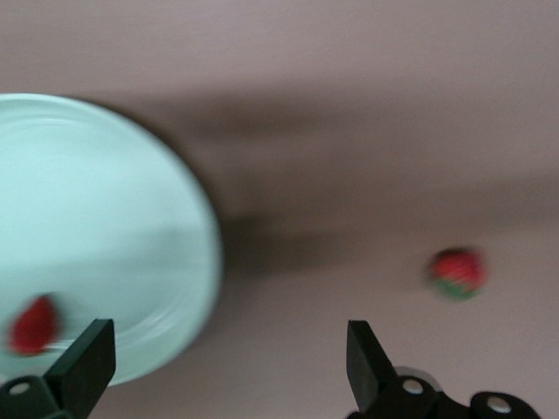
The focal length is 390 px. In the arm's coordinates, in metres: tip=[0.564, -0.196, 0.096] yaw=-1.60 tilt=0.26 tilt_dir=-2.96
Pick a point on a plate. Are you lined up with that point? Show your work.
Plate: pixel (58, 200)
Where the gripper would land: (232, 221)
Gap right in the picture: about -0.109 m
Gap up in the picture: about 0.022 m
Picture right, in the arm's axes = (cos(yaw), sin(yaw)) = (cos(-1.60), sin(-1.60)) = (-0.029, -1.000)
Picture up, in the arm's axes = (-sin(yaw), cos(yaw)) = (1.000, -0.029)
Move = gap right * picture right + gap up * picture up = -0.109 * (-0.029, -1.000) + 0.022 * (1.000, -0.029) = (0.025, 0.108) m
Target = tip + move = (0.564, -0.196) + (0.025, 0.108) = (0.589, -0.088) m
Distance to move = sqrt(0.025^2 + 0.108^2) = 0.111 m
Lined up (within 0.02 m)? 0.111 >= 0.02, so no
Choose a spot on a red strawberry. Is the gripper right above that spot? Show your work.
Red strawberry: pixel (36, 327)
Where the gripper would land: (232, 221)
Gap right in the picture: about -0.131 m
Gap up in the picture: about -0.060 m
Picture right, in the arm's axes = (cos(yaw), sin(yaw)) = (cos(-1.60), sin(-1.60)) = (-0.029, -1.000)
Picture up, in the arm's axes = (-sin(yaw), cos(yaw)) = (1.000, -0.029)
Move = gap right * picture right + gap up * picture up = -0.131 * (-0.029, -1.000) + (-0.060) * (1.000, -0.029) = (-0.056, 0.133) m
Target = tip + move = (0.564, -0.196) + (-0.056, 0.133) = (0.508, -0.063) m
Distance to move = sqrt((-0.056)^2 + 0.133^2) = 0.144 m
Lined up (within 0.02 m)? 0.144 >= 0.02, so no
